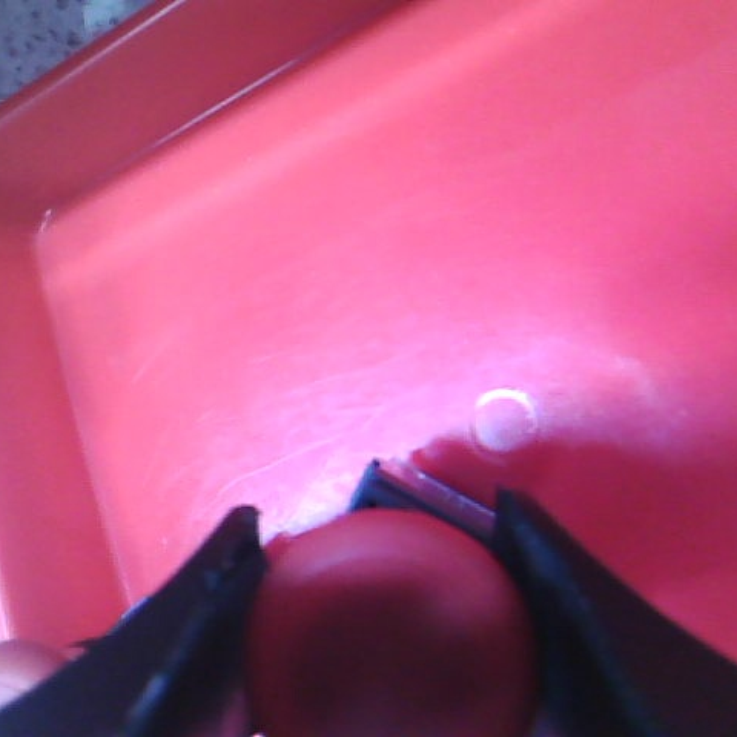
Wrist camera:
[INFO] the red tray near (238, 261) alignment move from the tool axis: 39 millimeters left, then 23 millimeters up.
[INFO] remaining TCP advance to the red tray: 97 millimeters.
